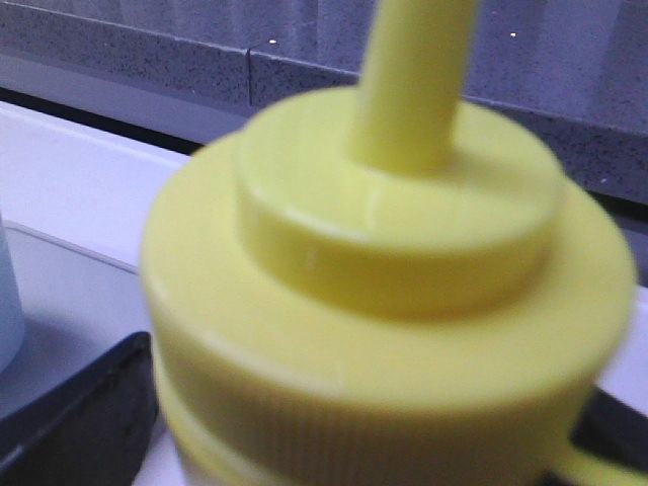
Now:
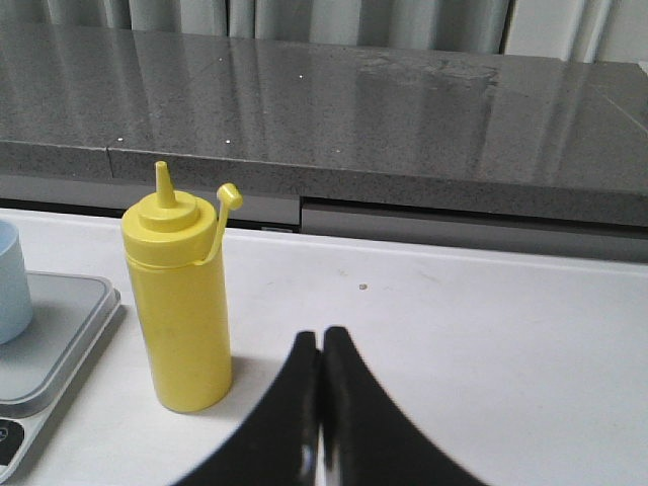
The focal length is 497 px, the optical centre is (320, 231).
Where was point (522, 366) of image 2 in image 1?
out of view
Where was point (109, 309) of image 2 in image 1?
hidden
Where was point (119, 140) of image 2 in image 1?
[271, 42]
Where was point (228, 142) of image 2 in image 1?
hidden
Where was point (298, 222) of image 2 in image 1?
hidden
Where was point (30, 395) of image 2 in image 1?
out of view
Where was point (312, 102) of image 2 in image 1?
[594, 32]
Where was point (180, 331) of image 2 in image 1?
out of view
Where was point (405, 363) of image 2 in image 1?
out of view
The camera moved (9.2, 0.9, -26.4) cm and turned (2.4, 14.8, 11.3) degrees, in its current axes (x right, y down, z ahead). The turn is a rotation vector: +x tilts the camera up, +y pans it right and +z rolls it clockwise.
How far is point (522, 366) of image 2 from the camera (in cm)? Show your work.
Same point in image 1: out of view, so can't triangulate
Depth by eye ≈ 44.4 cm
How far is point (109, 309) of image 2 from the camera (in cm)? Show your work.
Same point in image 1: hidden, so can't triangulate
Depth by eye ≈ 45.2 cm
